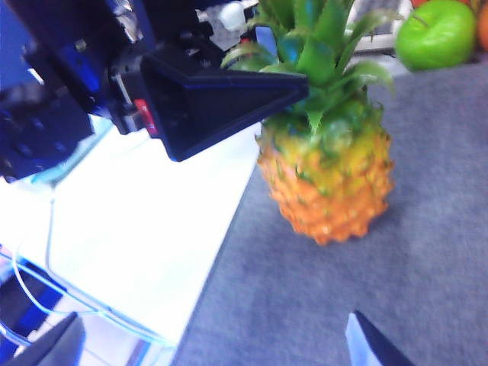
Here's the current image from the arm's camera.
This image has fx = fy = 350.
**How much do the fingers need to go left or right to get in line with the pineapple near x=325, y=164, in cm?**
5.3 centimetres to the right

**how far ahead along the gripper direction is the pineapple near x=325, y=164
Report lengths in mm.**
124 millimetres

